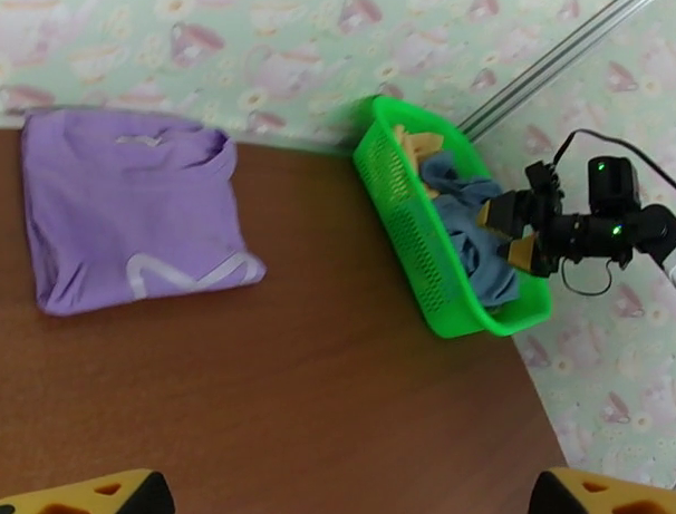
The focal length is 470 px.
> I want to know how far the spot at pixel (29,228) is from the spot at pixel (405,260). (Unit: centimetres) Use a full sentence.
Going straight from the spot at pixel (29,228) to the spot at pixel (405,260) covers 44.7 centimeters.
> Tell me how far into the scene the spot at pixel (78,249) sits, measured from the camera. (Unit: centimetres) Use a full sentence.
The scene depth at the spot at pixel (78,249) is 32.0 centimeters.
> What's the spatial distance between the spot at pixel (105,76) and the spot at pixel (345,26)? (Unit: centimetres) Use a full sentence.
As the crow flies, the spot at pixel (105,76) to the spot at pixel (345,26) is 27.0 centimeters.
> Let me know the depth of the spot at pixel (299,309). (Unit: centimetres) Use a full sentence.
The depth of the spot at pixel (299,309) is 47.4 centimeters.
